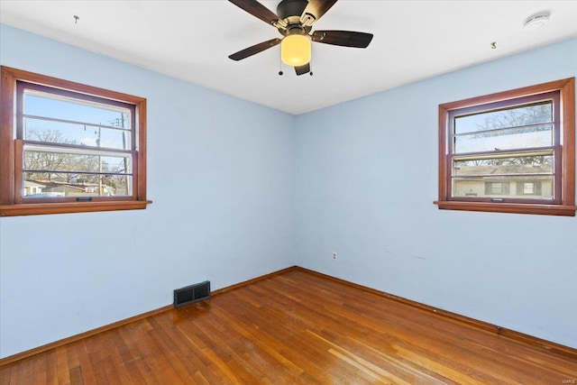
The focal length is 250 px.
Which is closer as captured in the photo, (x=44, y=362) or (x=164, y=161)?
(x=44, y=362)

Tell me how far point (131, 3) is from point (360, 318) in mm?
3324

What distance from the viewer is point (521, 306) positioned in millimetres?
2307

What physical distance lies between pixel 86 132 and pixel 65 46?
0.73 metres

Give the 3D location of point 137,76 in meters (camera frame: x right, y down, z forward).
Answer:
(-1.57, -1.21, 2.62)

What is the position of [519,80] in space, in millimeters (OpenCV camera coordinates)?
(2126, -1028, 2316)

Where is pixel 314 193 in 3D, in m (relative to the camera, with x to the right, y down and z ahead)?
(0.41, 0.01, 4.04)

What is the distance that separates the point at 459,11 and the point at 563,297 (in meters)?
2.46

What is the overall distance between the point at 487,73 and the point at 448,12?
109cm

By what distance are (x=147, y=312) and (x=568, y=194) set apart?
4078mm

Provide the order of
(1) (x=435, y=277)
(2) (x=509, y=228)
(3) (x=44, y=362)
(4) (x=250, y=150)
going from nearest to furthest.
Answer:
(3) (x=44, y=362)
(2) (x=509, y=228)
(1) (x=435, y=277)
(4) (x=250, y=150)

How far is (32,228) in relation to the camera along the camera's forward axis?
208 cm

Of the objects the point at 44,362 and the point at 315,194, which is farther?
the point at 315,194

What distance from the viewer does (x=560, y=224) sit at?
2143 mm

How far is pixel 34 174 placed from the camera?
7.07 feet

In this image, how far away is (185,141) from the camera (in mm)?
2973

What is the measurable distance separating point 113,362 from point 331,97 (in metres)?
3.62

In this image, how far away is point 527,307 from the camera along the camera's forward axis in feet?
7.48

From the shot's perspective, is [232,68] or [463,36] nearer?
[463,36]

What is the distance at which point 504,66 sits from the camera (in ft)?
7.86

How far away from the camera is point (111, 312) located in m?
2.45

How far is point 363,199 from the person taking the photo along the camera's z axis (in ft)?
11.2

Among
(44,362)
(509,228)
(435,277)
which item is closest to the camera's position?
(44,362)
